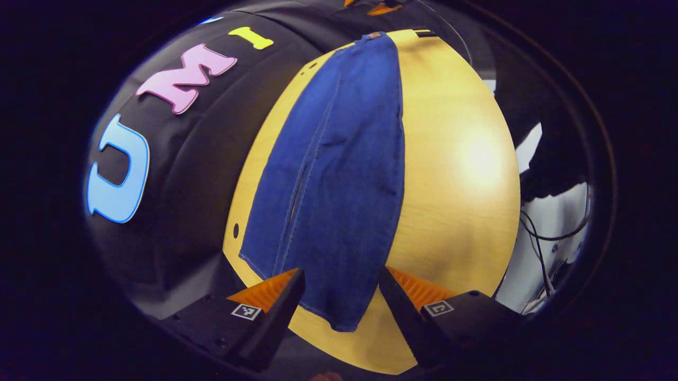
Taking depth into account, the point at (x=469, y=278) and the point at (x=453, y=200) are 9.8 centimetres apart.
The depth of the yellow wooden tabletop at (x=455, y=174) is 15.7 centimetres.
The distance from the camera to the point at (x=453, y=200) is 15.2 centimetres.
